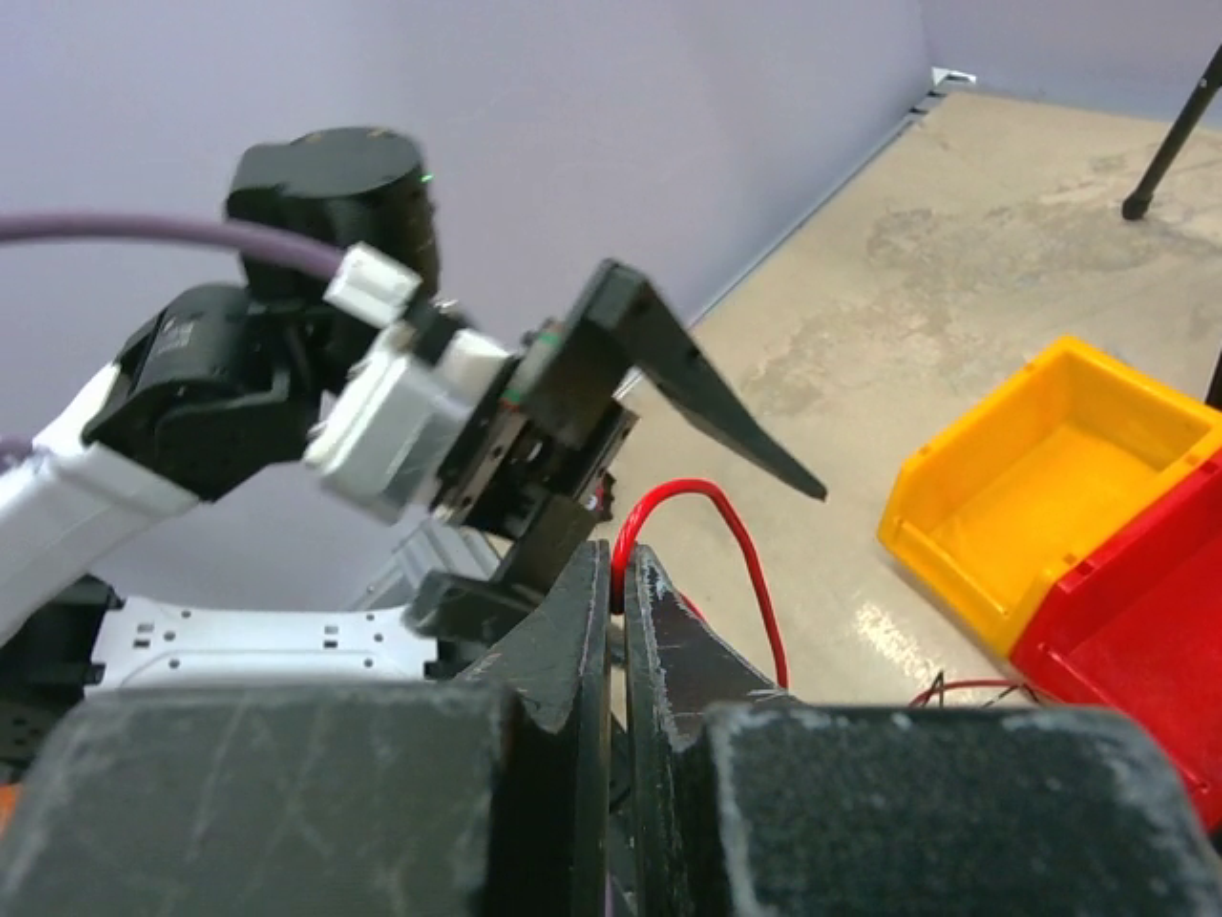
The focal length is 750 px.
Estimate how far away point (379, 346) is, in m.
0.20
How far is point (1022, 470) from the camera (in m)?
0.54
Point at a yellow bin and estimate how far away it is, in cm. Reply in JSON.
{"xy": [1051, 467], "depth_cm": 52.9}
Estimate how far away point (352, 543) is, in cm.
77.8
